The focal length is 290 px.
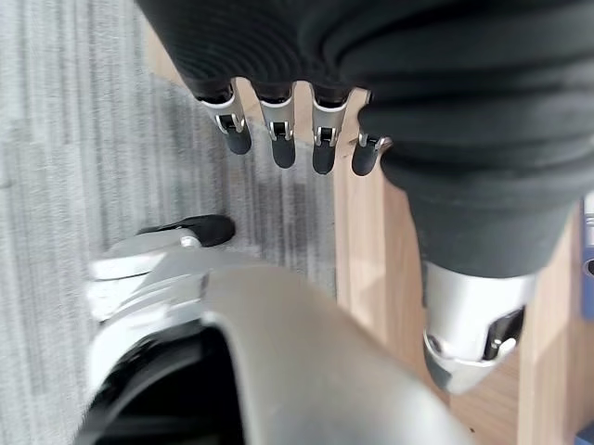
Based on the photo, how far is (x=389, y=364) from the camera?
95 mm

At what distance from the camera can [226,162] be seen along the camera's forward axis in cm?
59.9

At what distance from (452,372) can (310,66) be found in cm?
8.8

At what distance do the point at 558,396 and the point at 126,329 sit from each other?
1.670ft

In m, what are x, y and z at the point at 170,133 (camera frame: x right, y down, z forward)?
(-0.255, -0.201, 0.556)

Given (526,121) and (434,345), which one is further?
(434,345)

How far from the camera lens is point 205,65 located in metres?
0.078

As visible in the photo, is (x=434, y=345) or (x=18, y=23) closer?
(x=434, y=345)

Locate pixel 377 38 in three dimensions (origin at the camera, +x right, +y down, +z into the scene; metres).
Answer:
(0.012, -0.034, 0.049)

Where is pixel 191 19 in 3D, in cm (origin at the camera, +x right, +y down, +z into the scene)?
(-2.4, -4.6, 6.1)

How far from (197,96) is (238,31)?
0.070 m

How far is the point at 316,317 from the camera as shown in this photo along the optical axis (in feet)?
0.375

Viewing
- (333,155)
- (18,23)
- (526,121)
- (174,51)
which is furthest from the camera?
(18,23)

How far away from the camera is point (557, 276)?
366 millimetres

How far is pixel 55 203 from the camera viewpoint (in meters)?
0.501

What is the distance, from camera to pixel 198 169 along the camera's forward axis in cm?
58.0

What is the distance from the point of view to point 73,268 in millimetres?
519

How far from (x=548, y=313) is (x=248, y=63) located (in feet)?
1.483

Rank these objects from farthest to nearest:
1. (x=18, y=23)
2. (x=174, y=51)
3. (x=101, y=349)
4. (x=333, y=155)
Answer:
1. (x=18, y=23)
2. (x=333, y=155)
3. (x=101, y=349)
4. (x=174, y=51)

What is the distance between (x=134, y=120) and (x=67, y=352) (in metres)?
0.440

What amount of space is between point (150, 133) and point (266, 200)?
0.251 m

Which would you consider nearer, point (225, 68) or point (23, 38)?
point (225, 68)

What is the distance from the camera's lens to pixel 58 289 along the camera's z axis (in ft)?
1.684
